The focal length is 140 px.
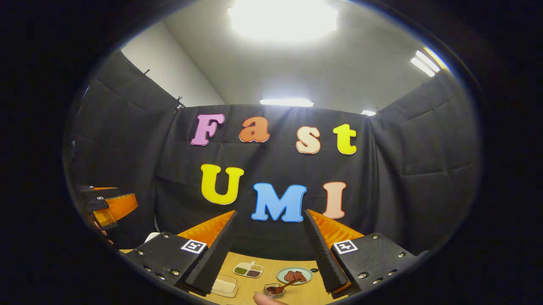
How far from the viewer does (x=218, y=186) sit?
2.827 feet

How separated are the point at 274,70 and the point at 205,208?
2.340 m

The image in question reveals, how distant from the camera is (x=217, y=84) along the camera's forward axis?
89.70 inches

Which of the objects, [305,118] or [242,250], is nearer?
[242,250]

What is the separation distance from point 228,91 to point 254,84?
0.648 metres

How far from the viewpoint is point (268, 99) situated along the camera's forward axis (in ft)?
8.842

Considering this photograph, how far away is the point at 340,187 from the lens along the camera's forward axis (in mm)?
845

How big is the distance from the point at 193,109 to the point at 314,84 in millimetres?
2045

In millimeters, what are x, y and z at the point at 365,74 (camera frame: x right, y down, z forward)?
(1512, -1502, 1431)

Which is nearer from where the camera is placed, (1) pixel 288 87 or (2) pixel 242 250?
(2) pixel 242 250

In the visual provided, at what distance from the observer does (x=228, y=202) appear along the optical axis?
0.832 metres

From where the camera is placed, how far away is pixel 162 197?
0.788 metres

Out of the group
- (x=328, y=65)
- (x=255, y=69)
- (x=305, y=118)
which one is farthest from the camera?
(x=255, y=69)

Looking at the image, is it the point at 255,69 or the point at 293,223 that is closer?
the point at 293,223

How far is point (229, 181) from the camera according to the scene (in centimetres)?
87.1

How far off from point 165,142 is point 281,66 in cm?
201.8

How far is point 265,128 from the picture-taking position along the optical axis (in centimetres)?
100.4

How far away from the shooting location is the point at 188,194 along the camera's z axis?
834mm

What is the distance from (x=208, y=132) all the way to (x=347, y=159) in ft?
3.560

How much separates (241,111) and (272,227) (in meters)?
1.024

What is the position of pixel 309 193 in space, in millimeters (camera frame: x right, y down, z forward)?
(244, 283, 844)

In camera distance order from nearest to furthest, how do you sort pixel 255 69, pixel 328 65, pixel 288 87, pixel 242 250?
pixel 242 250 → pixel 328 65 → pixel 255 69 → pixel 288 87

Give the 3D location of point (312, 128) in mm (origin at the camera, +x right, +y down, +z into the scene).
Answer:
(311, -245, 1020)
